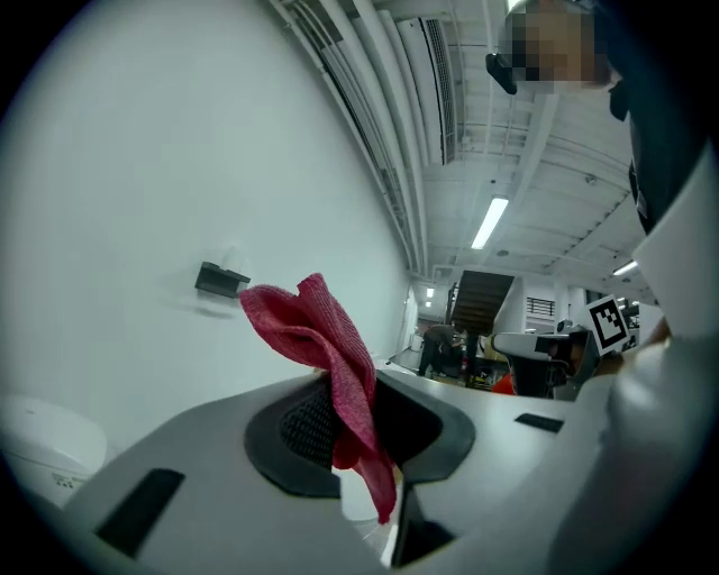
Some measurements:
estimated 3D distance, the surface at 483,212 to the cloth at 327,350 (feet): 9
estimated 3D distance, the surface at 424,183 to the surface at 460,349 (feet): 9
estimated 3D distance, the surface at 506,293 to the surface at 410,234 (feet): 9
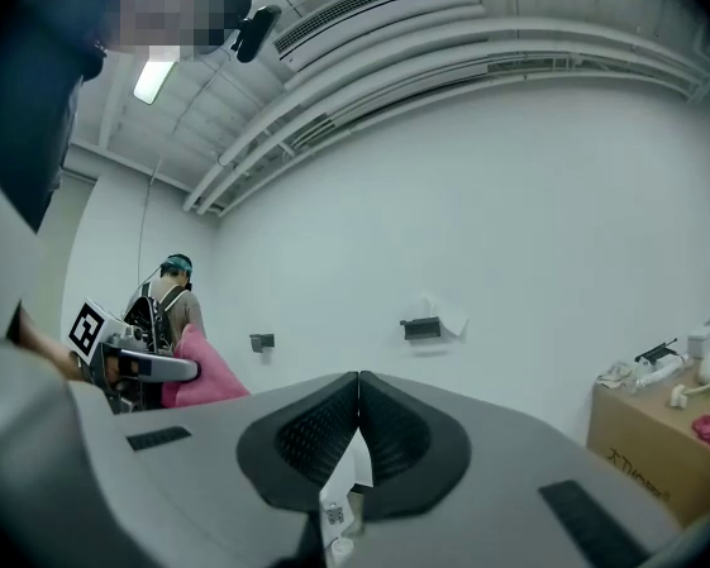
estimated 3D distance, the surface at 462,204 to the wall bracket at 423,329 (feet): 2
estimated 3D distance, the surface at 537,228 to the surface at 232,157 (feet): 7
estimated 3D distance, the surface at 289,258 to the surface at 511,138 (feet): 5
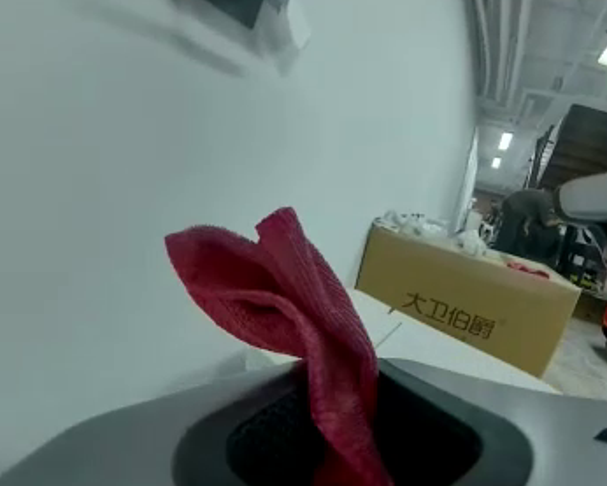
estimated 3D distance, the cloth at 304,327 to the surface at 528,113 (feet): 14
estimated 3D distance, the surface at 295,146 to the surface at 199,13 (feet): 1
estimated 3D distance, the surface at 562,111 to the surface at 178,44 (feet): 14
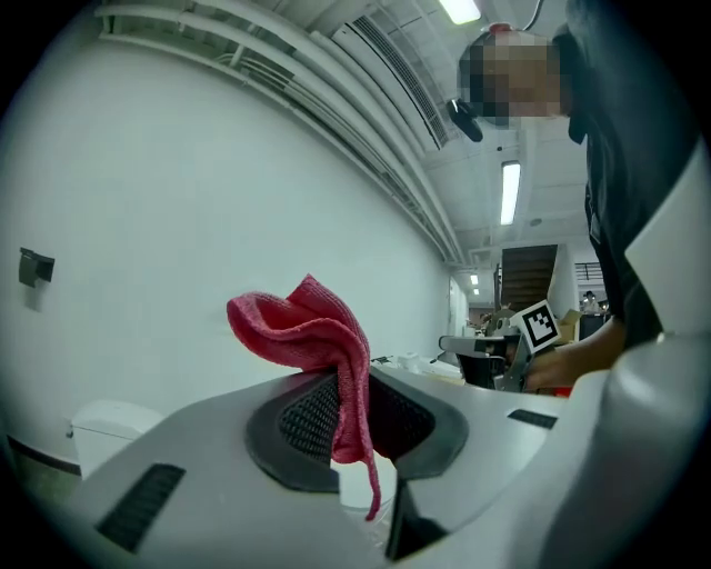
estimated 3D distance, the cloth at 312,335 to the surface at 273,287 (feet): 3
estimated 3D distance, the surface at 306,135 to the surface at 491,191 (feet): 7
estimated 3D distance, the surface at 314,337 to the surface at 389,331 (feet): 5
